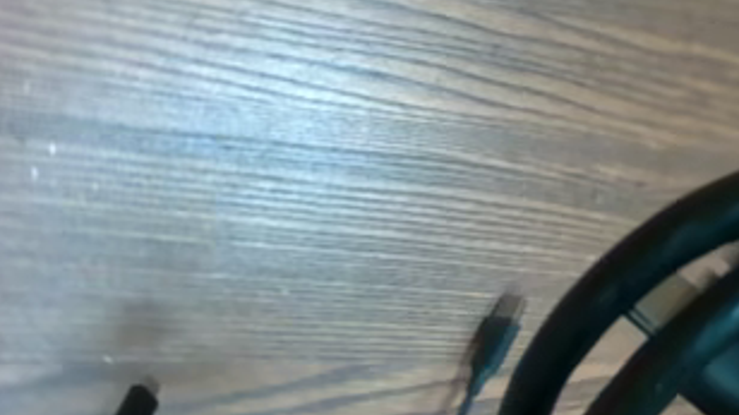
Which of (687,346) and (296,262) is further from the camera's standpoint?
(296,262)

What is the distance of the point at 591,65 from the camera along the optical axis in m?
0.365

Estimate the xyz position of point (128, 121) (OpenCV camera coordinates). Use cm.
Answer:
(-8.8, -3.2, 32.0)

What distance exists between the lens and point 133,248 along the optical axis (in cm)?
31.8

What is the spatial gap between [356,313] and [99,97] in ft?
0.418

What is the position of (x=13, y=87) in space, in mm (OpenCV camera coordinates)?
(-125, -42, 312)

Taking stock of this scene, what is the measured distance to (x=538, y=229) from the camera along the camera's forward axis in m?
0.356

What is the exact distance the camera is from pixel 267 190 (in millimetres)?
330

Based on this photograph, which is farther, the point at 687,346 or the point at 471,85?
the point at 471,85

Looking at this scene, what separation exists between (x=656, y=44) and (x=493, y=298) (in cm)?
15.2

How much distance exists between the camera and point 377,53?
342 millimetres

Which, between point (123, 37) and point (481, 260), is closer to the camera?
point (123, 37)

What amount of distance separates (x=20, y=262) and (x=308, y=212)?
0.341ft

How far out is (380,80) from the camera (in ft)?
1.121

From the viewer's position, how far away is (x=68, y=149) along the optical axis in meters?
0.315

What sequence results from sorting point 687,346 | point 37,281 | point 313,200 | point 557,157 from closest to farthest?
point 687,346
point 37,281
point 313,200
point 557,157

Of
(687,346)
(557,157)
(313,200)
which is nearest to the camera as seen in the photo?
(687,346)

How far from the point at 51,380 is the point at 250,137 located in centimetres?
11.6

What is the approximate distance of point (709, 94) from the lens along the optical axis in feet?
1.246

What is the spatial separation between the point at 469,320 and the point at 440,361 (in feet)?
0.073

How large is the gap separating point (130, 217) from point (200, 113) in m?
0.047

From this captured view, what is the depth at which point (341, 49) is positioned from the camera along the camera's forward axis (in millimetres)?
339

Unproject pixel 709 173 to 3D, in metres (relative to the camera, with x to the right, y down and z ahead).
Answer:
(0.173, -0.018, 0.378)
